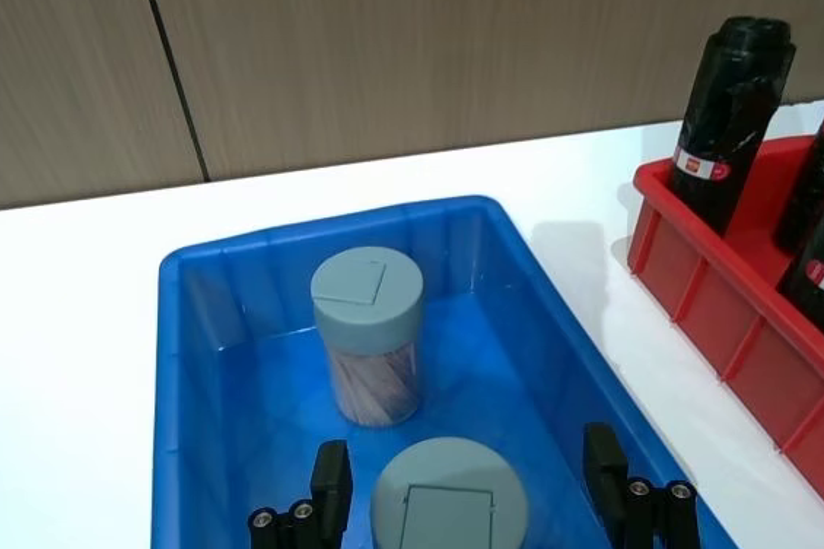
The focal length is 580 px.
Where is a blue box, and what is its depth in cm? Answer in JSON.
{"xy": [517, 375], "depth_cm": 31.4}
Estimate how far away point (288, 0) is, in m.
0.386
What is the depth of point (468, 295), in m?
0.359
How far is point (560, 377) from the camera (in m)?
0.263
